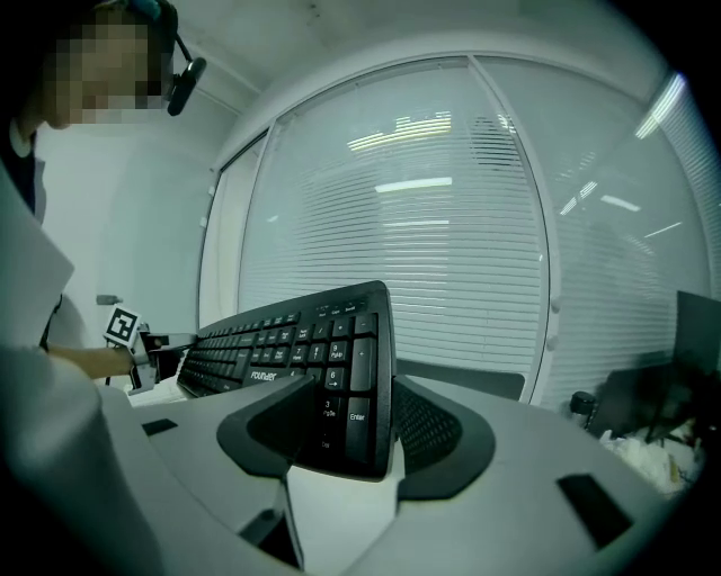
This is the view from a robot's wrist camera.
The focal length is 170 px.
distance point (509,354) to point (366,386) (metres): 0.427
z offset point (497,222) from point (366,386) (metres): 0.242
real distance point (497,222) to point (292,237) (metres): 0.679
